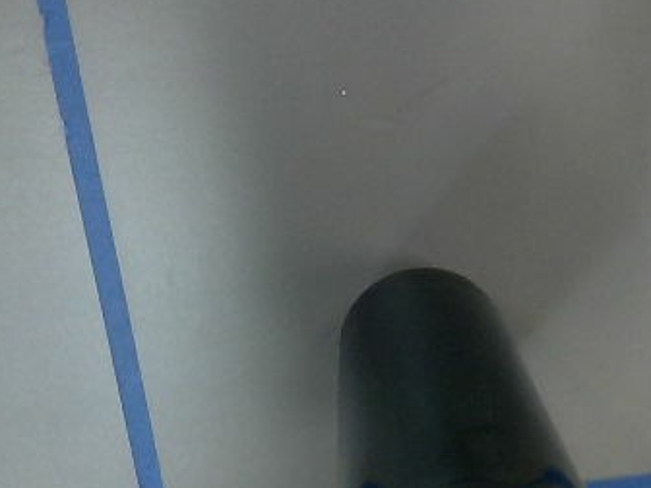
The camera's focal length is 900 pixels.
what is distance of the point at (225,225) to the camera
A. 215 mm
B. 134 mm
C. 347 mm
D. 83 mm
C.
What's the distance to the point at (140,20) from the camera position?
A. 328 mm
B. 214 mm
A.
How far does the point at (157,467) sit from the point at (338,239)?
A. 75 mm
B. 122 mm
B.
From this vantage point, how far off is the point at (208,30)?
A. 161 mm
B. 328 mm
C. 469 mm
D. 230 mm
B.
